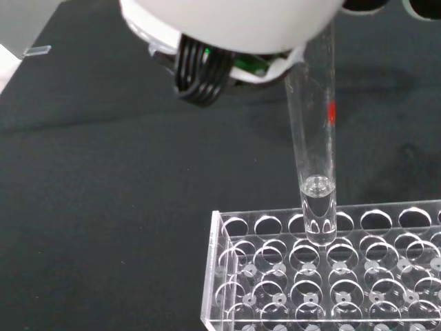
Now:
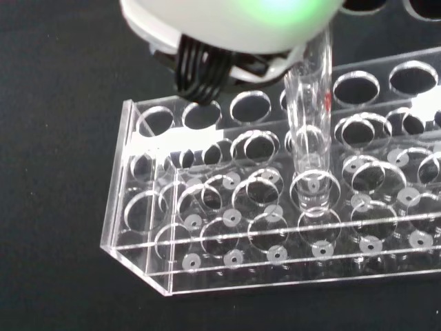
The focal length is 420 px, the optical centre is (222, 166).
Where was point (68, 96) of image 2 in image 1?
[150, 185]
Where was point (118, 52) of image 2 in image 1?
[190, 154]
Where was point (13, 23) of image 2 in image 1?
[104, 118]
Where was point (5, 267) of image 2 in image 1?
[102, 321]
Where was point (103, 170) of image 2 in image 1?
[178, 250]
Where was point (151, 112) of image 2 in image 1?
[231, 221]
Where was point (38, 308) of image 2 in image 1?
out of view
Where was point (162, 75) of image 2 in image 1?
[225, 177]
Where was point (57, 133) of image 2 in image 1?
[142, 215]
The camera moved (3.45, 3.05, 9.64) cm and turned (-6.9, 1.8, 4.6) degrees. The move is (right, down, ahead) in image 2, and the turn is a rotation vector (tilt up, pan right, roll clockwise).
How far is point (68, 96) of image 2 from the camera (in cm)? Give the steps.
Match in image 1: (150, 185)
Lens distortion: small
With the camera's turn undone = (150, 185) rotated by (6.9, -1.8, -4.6) degrees = (136, 141)
Parallax in x = 136 − 68 = 68 px
Pixels from centre = 136 − 222 = -86 px
Depth = (focal length × move right − pixels from centre × move ahead) / parallax = (420 × 3.45 − (-86) × 9.64) / 68 = (1449 − (-829.04)) / 68 = 2278.04 / 68 = 33.5 cm
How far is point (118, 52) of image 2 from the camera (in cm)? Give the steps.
Match in image 1: (190, 154)
Lens distortion: small
With the camera's turn undone = (190, 154) rotated by (6.9, -1.8, -4.6) degrees = (173, 106)
Parallax in x = 173 − 118 = 55 px
Pixels from centre = 173 − 222 = -49 px
Depth = (focal length × move right − pixels from centre × move ahead) / parallax = (420 × 3.45 − (-49) × 9.64) / 55 = (1449 − (-472.36)) / 55 = 1921.36 / 55 = 34.9 cm
